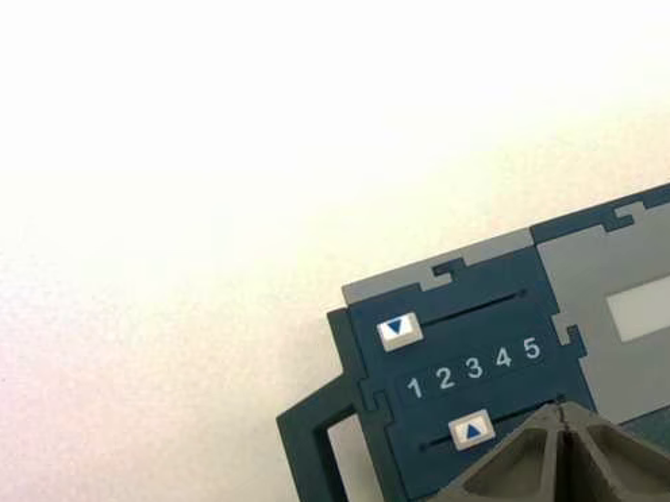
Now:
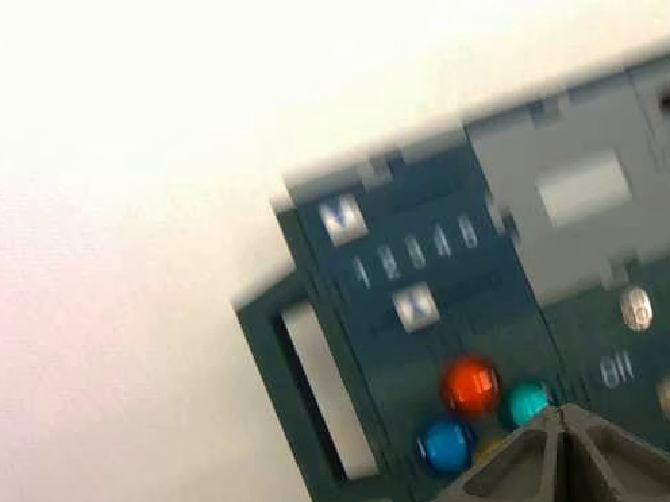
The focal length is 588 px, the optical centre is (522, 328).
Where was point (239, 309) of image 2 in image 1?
[280, 412]
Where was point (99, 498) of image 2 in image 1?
out of view
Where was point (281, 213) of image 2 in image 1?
[332, 312]
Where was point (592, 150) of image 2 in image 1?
[665, 260]
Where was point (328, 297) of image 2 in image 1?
[375, 406]
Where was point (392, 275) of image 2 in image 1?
[445, 385]
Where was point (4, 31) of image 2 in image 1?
[87, 117]
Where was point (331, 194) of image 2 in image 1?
[386, 294]
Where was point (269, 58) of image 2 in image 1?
[334, 148]
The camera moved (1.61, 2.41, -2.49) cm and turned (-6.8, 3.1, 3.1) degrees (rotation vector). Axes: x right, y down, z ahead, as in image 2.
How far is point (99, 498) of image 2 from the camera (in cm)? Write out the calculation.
Match in image 1: out of view, so can't triangulate
Depth by eye: about 36.5 cm
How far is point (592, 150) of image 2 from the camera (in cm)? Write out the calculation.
Match in image 1: (665, 260)
Lens distortion: small
Corrected for the turn = (665, 260) rotated by (6.8, -3.1, -3.1) degrees = (629, 182)
Shift in x = 629 - 592 = 37 px
Pixels from centre = 629 - 522 = 107 px
Depth = (focal length * move right - pixels from centre * move ahead) / shift = (588 * 1.61 - 107 * (-2.49)) / 37 = (946.68 - (-266.43)) / 37 = 1213.11 / 37 = 32.8 cm
